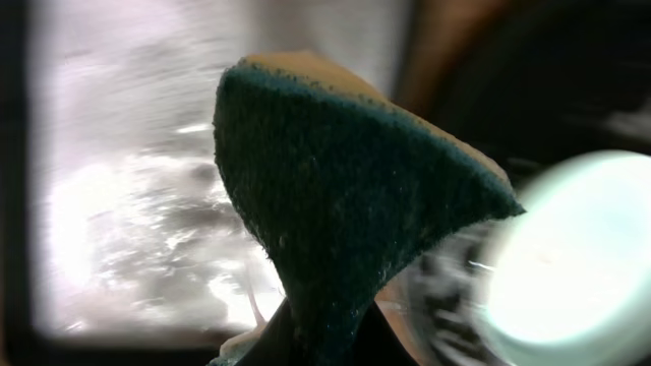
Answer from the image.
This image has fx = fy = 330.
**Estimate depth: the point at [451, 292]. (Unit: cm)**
about 25 cm

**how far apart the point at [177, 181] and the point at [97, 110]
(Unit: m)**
about 0.05 m

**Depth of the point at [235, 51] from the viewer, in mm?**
about 175 mm

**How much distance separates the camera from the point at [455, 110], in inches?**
about 8 in

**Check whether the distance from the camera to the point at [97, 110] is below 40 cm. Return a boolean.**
true

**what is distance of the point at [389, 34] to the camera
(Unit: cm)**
about 19 cm

